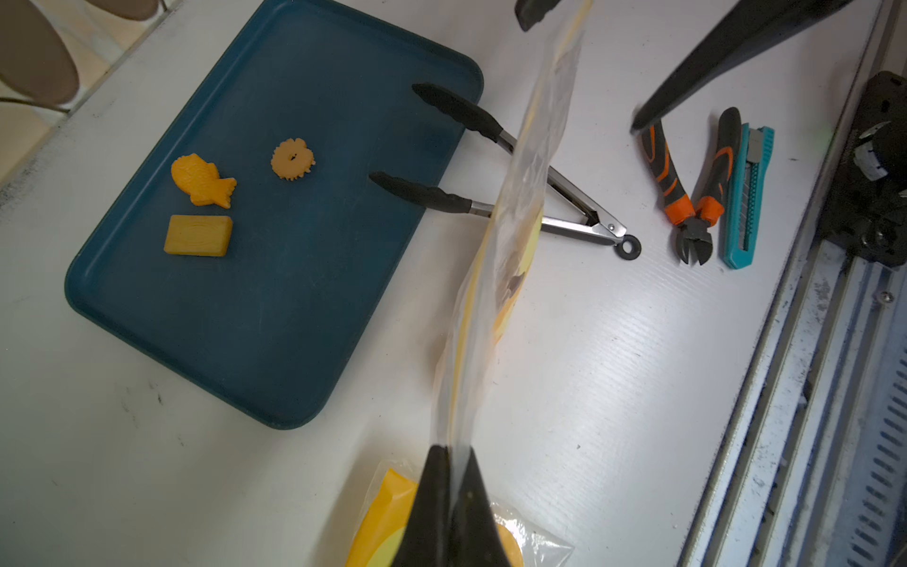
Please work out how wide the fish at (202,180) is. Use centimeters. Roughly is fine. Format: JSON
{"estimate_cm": 4}
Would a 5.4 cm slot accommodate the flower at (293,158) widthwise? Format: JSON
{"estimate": true}
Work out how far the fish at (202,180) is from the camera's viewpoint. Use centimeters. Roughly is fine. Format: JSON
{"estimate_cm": 30}
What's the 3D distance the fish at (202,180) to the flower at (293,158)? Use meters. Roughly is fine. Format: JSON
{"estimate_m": 0.08}
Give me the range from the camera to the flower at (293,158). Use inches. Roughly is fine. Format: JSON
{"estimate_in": 12}
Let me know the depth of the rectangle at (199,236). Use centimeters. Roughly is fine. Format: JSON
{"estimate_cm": 29}
